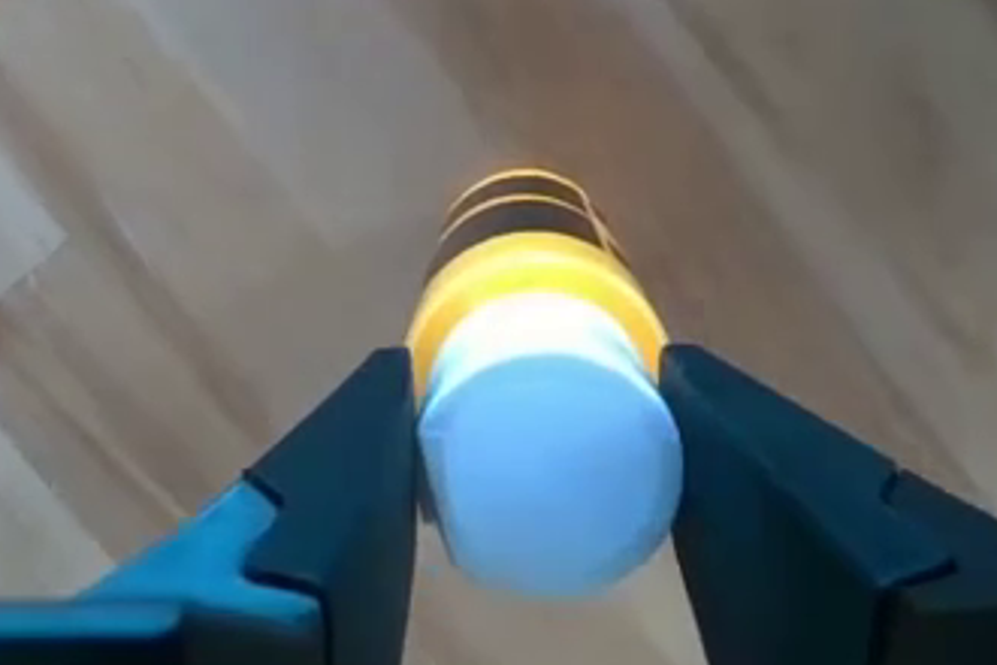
Query: how wide would u say the white cap at <548, 436> is
(Unit: centimetres) Roughly is fine.
Result: around 2 centimetres
Query: What is the depth value of the white cap at <548, 436>? (Unit: centimetres) Roughly is fine.
Result: around 9 centimetres
